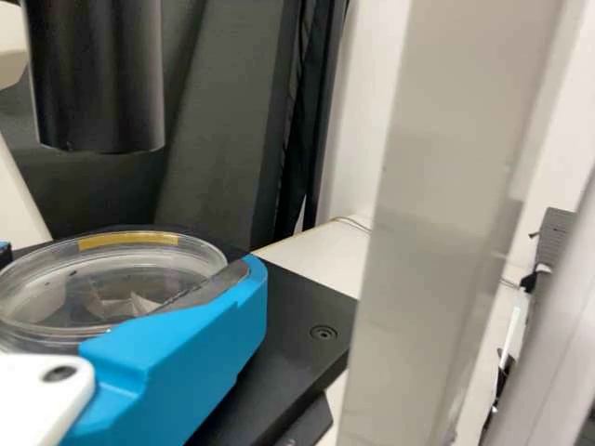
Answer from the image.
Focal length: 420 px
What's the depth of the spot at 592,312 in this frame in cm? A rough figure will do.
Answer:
Roughly 12 cm.
